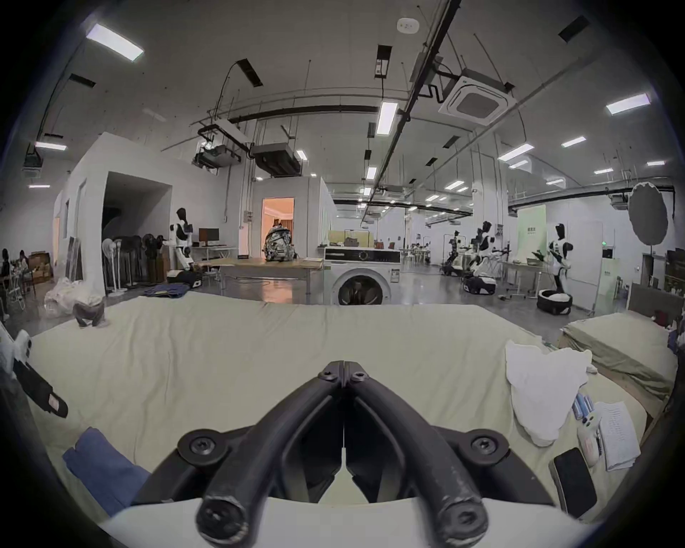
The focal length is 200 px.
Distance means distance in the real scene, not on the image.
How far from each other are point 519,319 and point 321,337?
10.364 feet

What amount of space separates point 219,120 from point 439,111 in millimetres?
4183

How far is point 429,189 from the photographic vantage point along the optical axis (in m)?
7.528

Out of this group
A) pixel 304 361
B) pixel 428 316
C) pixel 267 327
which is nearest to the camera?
pixel 304 361

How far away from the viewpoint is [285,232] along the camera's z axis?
1.525 meters

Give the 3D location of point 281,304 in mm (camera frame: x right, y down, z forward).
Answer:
(-306, 155, 987)

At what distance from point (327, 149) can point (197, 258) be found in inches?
250.42

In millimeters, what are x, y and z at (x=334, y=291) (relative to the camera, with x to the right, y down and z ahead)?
(-61, 136, 1571)

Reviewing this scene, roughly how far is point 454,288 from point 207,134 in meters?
7.535

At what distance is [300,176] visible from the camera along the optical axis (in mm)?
6207

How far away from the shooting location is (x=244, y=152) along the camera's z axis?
5371 millimetres

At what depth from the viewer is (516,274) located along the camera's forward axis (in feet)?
13.546

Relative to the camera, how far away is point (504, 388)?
33.0 centimetres

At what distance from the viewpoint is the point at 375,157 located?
7560mm

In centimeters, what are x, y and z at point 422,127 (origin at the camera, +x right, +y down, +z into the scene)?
(279.3, -509.1, 552.1)

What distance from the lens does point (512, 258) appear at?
4.002 m

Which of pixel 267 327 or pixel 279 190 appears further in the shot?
pixel 279 190

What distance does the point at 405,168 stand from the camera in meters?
7.826

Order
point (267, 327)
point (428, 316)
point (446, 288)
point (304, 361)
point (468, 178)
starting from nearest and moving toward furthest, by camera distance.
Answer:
point (304, 361) < point (267, 327) < point (428, 316) < point (446, 288) < point (468, 178)

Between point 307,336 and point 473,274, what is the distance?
4272 mm

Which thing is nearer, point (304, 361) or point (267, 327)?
point (304, 361)

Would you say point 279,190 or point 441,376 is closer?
point 441,376

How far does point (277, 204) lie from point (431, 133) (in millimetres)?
6216
